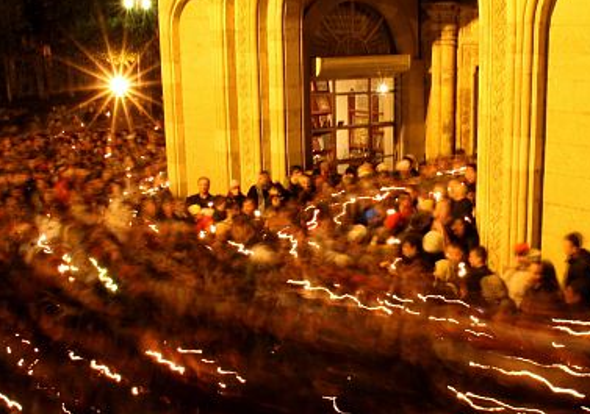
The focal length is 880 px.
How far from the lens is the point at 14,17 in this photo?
26.3 m

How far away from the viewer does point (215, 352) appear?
21.3 feet

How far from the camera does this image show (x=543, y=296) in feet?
24.3

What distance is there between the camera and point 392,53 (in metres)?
13.7

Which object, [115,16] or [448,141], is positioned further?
[115,16]

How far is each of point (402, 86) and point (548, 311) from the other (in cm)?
761

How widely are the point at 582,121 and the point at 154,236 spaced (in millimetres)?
4434

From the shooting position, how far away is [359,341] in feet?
22.1

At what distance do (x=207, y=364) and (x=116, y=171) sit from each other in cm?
879

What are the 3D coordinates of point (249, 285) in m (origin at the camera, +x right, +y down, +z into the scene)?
(-0.39, 0.69, 7.75)

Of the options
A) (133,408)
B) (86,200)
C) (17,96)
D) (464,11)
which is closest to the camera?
(133,408)

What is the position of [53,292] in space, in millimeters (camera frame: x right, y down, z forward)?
(-2068, 744, 7688)

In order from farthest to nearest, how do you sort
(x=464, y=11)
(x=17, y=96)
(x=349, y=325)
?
(x=17, y=96) > (x=464, y=11) > (x=349, y=325)

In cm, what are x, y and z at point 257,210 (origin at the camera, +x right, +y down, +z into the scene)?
(-44, 4, 1060)

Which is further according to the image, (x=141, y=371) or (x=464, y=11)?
(x=464, y=11)

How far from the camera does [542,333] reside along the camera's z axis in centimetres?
650

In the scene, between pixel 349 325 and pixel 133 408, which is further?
pixel 349 325

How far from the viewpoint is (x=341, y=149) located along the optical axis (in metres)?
13.7

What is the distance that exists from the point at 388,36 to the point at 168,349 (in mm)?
8510

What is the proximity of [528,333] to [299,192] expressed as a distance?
4.70 m

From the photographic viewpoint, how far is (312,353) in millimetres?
6590

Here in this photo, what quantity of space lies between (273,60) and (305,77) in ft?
1.82

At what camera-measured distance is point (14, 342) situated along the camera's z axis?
669cm
